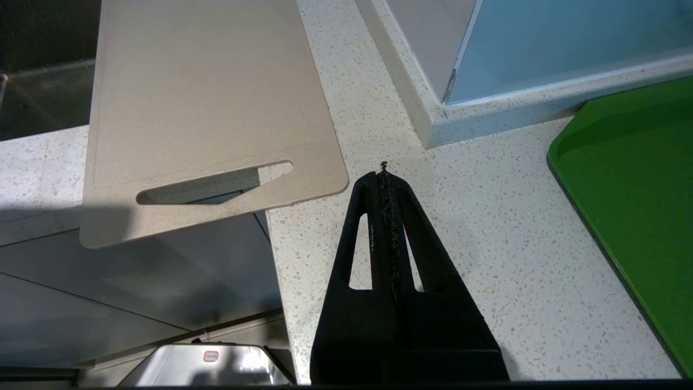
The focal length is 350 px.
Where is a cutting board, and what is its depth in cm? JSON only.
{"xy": [210, 108], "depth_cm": 36.4}
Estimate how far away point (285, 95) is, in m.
0.379
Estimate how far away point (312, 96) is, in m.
0.384
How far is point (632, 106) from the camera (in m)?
0.377
